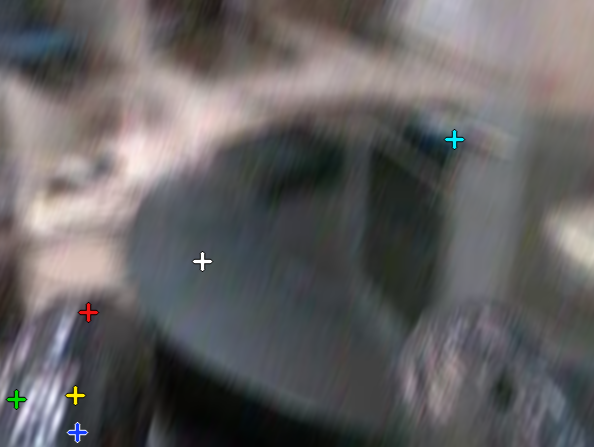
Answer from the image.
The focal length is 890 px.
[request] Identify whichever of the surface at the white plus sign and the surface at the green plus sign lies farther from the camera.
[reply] The surface at the white plus sign.
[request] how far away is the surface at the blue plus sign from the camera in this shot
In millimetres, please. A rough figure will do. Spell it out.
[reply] Sixty-eight millimetres.
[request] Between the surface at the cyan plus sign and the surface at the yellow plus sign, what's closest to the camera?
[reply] The surface at the yellow plus sign.
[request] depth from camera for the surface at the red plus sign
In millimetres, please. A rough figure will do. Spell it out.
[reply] Ninety-one millimetres.
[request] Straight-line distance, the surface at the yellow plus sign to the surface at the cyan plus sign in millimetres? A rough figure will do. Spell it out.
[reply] One thousand one hundred eighty-eight millimetres.
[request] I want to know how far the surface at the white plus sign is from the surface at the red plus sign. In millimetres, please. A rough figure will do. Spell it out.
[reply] Eight hundred twenty-six millimetres.
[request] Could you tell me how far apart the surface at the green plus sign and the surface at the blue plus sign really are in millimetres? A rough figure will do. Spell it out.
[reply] Seven millimetres.
